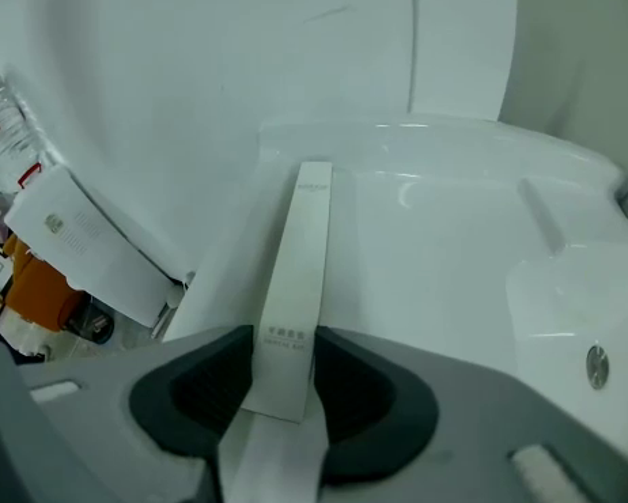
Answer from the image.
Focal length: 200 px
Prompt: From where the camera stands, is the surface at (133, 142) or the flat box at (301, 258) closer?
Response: The flat box at (301, 258).

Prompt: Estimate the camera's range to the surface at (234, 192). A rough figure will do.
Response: 30cm.

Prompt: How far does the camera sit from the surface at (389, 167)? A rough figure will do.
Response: 19cm.

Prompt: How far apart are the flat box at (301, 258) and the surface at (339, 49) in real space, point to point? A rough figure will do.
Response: 17cm.

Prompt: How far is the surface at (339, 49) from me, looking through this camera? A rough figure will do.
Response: 12cm.

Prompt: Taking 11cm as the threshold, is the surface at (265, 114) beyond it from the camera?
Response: Yes.

